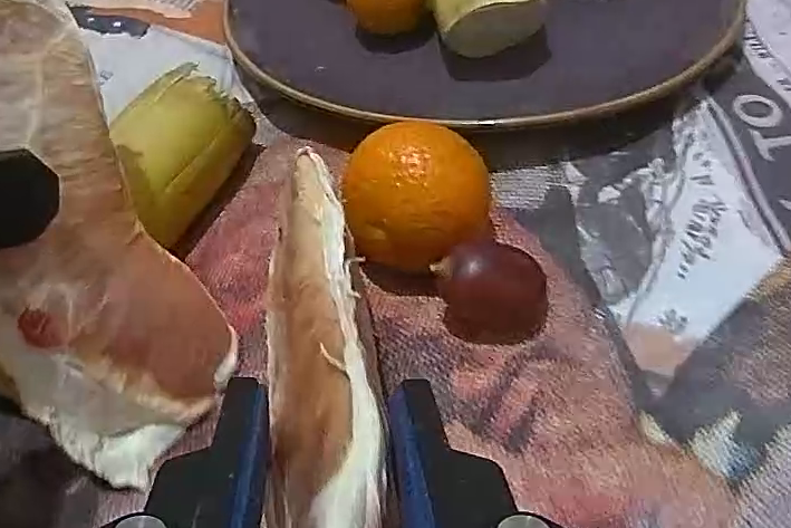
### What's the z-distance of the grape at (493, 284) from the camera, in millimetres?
approx. 148 mm

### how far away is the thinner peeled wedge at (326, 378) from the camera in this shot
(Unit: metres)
approx. 0.112 m

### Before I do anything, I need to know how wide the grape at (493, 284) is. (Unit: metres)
approx. 0.025 m

